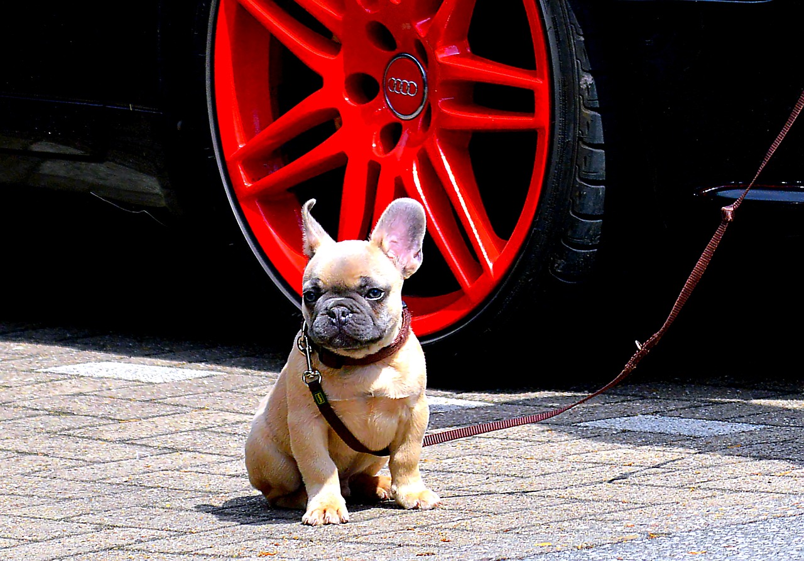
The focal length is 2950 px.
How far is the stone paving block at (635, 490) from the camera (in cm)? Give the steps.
Edges: (543, 492), (709, 492)
Physical size ≈ 34.6 cm
Size in the image = 709 - 543 = 166 px
Depth = focal length × physical size / size in the image = 2950 × 34.6 / 166 = 614.9 cm
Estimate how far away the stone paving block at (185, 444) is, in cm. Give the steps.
Edges: (139, 439), (244, 450)
Physical size ≈ 26.6 cm
Size in the image = √((244 - 139)² + (450 - 439)²) = 106 px
Depth = focal length × physical size / size in the image = 2950 × 26.6 / 106 = 740.3 cm
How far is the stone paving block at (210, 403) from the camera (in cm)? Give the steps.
Edges: (164, 402), (267, 394)
Physical size ≈ 29.6 cm
Size in the image = √((267 - 164)² + (402 - 394)²) = 103 px
Depth = focal length × physical size / size in the image = 2950 × 29.6 / 103 = 847.8 cm
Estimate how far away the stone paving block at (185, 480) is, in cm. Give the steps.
Edges: (112, 479), (256, 490)
Physical size ≈ 33.1 cm
Size in the image = √((256 - 112)² + (490 - 479)²) = 144 px
Depth = focal length × physical size / size in the image = 2950 × 33.1 / 144 = 678.1 cm
